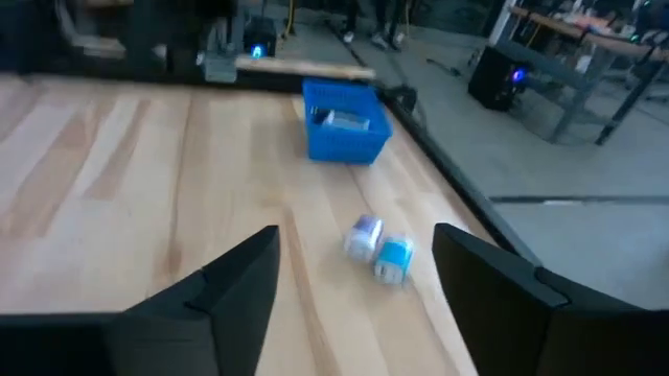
Give the lateral move that would center the gripper on the blue basket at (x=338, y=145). Answer: It's 4 millimetres left.
Along the line the hand is pointing, how far ahead of the fingertips does the blue basket lie? Answer: About 347 millimetres.
